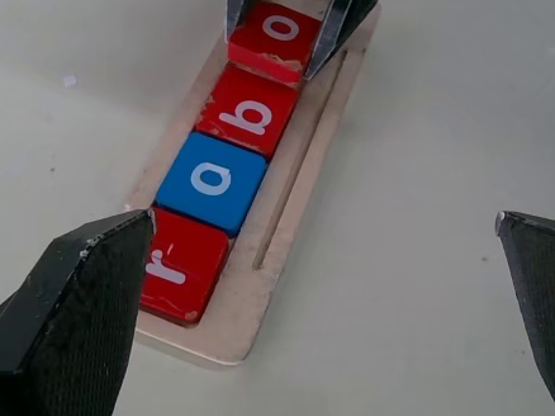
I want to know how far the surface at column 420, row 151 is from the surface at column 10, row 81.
171mm

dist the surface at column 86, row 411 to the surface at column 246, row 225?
110mm

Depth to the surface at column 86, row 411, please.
72mm

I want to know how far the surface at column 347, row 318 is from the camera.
172mm

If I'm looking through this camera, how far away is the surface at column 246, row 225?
178mm

